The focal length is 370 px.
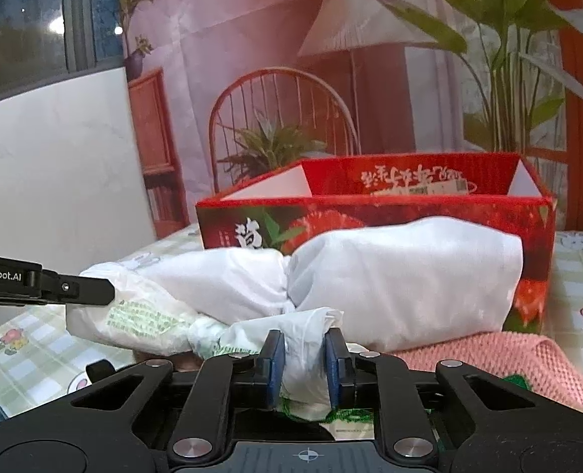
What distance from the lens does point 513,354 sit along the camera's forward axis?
19.4cm

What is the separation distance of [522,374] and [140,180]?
4.291ft

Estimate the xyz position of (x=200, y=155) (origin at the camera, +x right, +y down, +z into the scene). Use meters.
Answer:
(-0.246, -0.220, 0.989)

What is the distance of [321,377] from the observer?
4.91 inches

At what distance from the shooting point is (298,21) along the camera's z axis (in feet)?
2.310

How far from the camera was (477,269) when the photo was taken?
184 millimetres

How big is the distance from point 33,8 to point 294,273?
1620mm

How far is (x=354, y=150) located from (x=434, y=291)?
23.16 inches

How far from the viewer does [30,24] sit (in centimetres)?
104.6

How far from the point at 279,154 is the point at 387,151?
26.0 cm

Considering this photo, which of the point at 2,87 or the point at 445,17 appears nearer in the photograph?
the point at 445,17

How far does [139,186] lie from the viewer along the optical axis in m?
1.264

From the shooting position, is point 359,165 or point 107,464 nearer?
point 107,464

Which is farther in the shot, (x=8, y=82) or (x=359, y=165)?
(x=8, y=82)

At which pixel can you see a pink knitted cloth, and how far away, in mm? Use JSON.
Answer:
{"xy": [498, 358], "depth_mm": 196}

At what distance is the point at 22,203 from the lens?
1.043 m

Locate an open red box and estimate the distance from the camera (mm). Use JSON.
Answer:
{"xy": [372, 210], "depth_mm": 273}

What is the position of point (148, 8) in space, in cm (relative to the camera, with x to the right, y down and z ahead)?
(-43.2, -68.9, 92.0)

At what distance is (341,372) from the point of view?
0.094 metres
